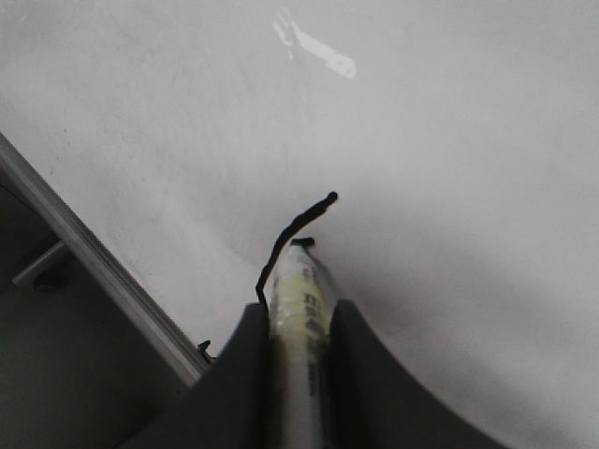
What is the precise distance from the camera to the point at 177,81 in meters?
0.214

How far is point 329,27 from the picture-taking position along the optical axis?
0.167 meters

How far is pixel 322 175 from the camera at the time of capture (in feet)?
0.585

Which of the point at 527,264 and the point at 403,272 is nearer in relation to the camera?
the point at 527,264

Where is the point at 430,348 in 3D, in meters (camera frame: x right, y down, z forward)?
(0.046, 0.048, 0.165)

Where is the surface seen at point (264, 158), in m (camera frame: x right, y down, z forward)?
(-0.016, -0.024, 0.192)

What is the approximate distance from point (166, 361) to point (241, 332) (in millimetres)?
164

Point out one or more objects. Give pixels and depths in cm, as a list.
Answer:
- stroke [290, 230]: 19.0 cm
- marker [298, 300]: 10.8 cm

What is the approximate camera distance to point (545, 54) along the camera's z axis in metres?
0.133

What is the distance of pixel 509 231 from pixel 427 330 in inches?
1.82

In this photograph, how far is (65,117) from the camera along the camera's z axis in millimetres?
270

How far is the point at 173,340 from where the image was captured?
0.240m

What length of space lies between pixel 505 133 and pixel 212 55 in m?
0.125

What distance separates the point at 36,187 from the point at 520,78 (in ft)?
0.938

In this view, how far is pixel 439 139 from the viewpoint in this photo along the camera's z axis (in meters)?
0.152

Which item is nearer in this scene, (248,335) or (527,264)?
(248,335)

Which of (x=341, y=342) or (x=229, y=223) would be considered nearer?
(x=341, y=342)

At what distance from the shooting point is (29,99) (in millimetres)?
290
